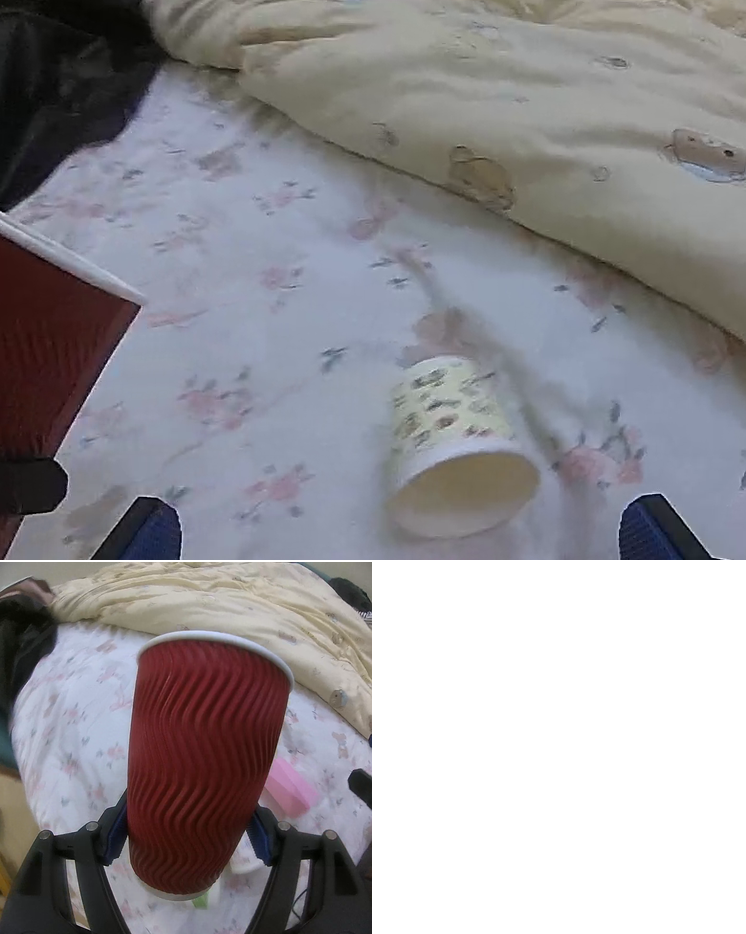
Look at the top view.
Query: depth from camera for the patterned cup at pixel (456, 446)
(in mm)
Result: 249
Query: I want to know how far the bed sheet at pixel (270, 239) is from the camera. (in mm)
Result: 457
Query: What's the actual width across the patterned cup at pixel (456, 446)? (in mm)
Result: 67
